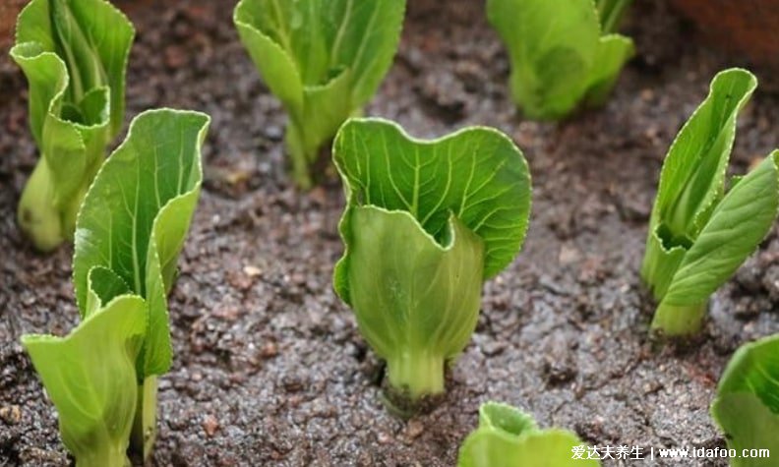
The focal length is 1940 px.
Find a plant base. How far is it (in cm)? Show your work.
Pixel: (145, 420)
Opposite edges: (141, 458), (149, 377)
Size in the image = √((149 − 141)² + (458 − 377)²) = 81 px
True size ≈ 2.5 cm
Depth = focal length × true size ÷ size in the image = 1940 × 2.5 ÷ 81 = 59.9 cm
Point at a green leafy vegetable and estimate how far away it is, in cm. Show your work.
Pixel: (424, 239)
Opposite edges: (404, 394), (438, 141)
Size in the image = √((438 − 404)² + (394 − 141)²) = 255 px
True size ≈ 7.6 cm
Depth = focal length × true size ÷ size in the image = 1940 × 7.6 ÷ 255 = 57.8 cm
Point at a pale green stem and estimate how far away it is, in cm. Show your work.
Pixel: (40, 210)
Opposite edges: (41, 155), (44, 251)
Size in the image = √((44 − 41)² + (251 − 155)²) = 96 px
True size ≈ 3.2 cm
Depth = focal length × true size ÷ size in the image = 1940 × 3.2 ÷ 96 = 64.7 cm
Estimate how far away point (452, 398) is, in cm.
62.7
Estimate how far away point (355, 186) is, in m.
0.58
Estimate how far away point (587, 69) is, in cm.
69.0
